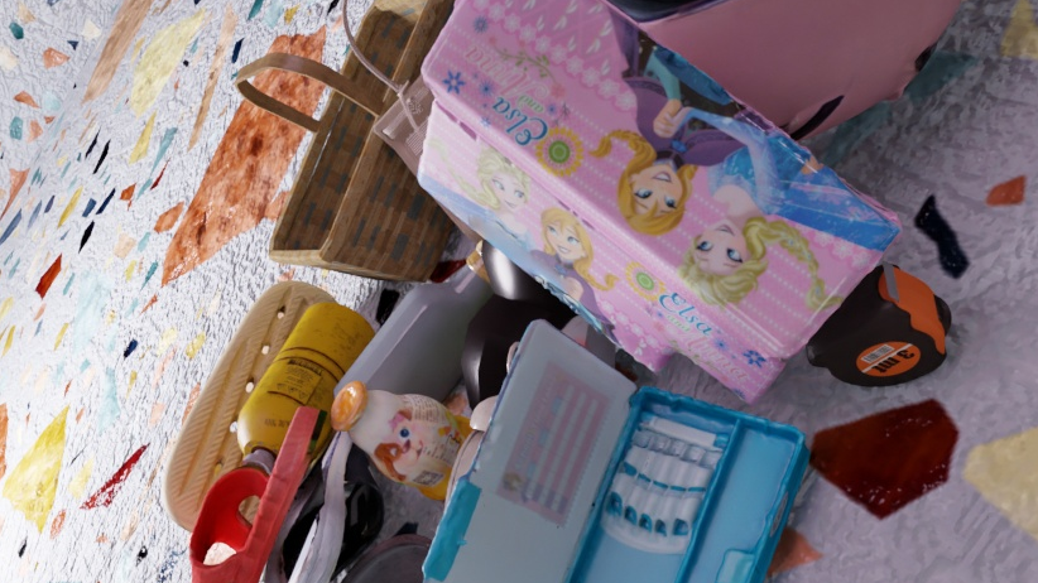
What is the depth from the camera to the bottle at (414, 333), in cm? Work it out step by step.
Edge pixels: (471, 267), (381, 390)
True size across the view: about 11.2 cm
Size in pixels = sqrt((471 - 381)^2 + (390 - 267)^2) = 152 px
Focal length: about 1160 px
Distance from the camera = focal length * true size / size in pixels = 1160 * 11.2 / 152 = 85.5 cm
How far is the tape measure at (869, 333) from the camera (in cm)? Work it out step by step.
Edge pixels: (927, 284), (841, 380)
True size across the view: about 6.1 cm
Size in pixels = sqrt((927 - 841)^2 + (380 - 284)^2) = 129 px
Distance from the camera = focal length * true size / size in pixels = 1160 * 6.1 / 129 = 54.9 cm
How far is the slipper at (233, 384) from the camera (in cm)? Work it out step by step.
Edge pixels: (303, 281), (168, 514)
True size across the view: about 23.4 cm
Size in pixels = sqrt((303 - 168)^2 + (514 - 281)^2) = 269 px
Distance from the camera = focal length * true size / size in pixels = 1160 * 23.4 / 269 = 100.9 cm
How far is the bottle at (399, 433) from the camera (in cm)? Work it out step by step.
Edge pixels: (333, 401), (455, 460)
True size across the view: about 9.2 cm
Size in pixels = sqrt((455 - 333)^2 + (460 - 401)^2) = 136 px
Distance from the camera = focal length * true size / size in pixels = 1160 * 9.2 / 136 = 78.5 cm
